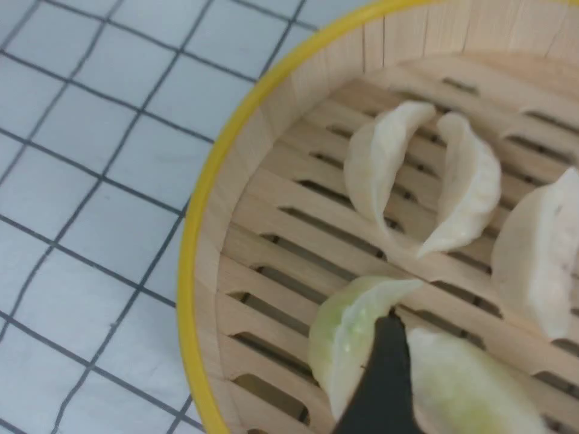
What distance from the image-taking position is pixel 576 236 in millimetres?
202

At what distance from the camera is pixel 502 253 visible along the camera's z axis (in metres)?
0.203

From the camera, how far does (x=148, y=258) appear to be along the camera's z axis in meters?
0.267

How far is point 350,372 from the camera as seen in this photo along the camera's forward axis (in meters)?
0.196

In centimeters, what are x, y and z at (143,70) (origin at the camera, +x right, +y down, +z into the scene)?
(-7.7, -7.8, 30.0)

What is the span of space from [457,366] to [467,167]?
75 mm

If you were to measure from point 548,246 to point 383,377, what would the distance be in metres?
0.132

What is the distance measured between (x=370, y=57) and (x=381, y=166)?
0.050m

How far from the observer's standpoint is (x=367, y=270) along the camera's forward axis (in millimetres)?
223

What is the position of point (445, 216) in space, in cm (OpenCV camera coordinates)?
(6.1, 0.0, 21.1)

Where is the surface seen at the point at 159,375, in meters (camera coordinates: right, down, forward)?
(-0.058, 0.071, 0.249)

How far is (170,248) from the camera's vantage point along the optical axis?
0.873ft

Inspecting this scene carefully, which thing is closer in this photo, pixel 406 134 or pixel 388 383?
pixel 388 383

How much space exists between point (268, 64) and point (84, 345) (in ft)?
0.540

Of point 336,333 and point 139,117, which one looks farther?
point 139,117

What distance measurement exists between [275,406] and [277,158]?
103mm

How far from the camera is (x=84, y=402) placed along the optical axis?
0.820 feet

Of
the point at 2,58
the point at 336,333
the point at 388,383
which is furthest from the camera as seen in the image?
the point at 2,58

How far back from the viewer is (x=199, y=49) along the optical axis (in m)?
0.299

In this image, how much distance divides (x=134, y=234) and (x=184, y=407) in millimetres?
85

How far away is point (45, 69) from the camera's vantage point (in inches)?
12.21

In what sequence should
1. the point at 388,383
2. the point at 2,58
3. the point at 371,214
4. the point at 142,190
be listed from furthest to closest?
the point at 2,58, the point at 142,190, the point at 371,214, the point at 388,383

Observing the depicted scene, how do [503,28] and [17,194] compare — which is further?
[17,194]
